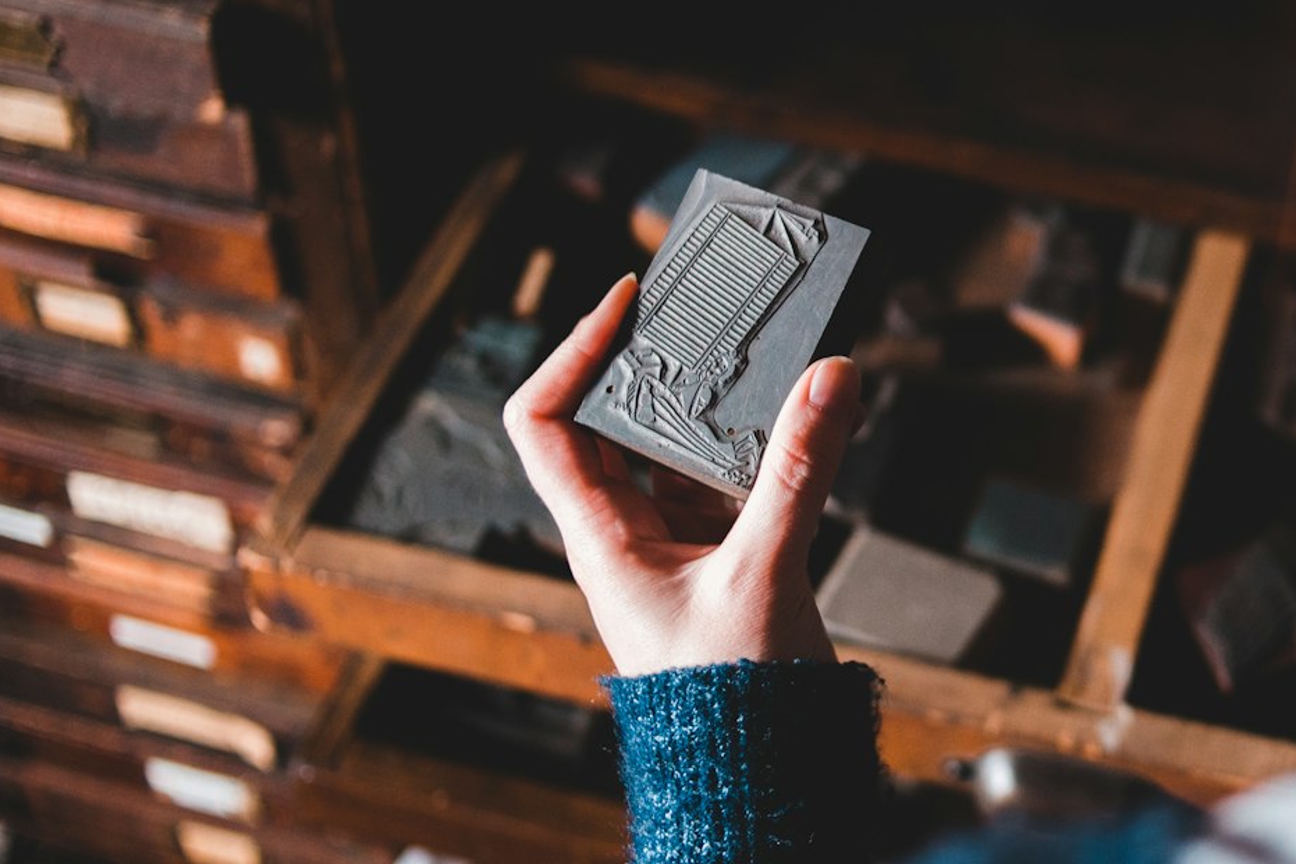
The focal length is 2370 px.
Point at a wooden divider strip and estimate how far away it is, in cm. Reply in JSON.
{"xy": [1153, 476], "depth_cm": 111.6}
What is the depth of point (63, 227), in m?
1.204
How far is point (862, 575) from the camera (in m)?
1.090
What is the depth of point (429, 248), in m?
1.210
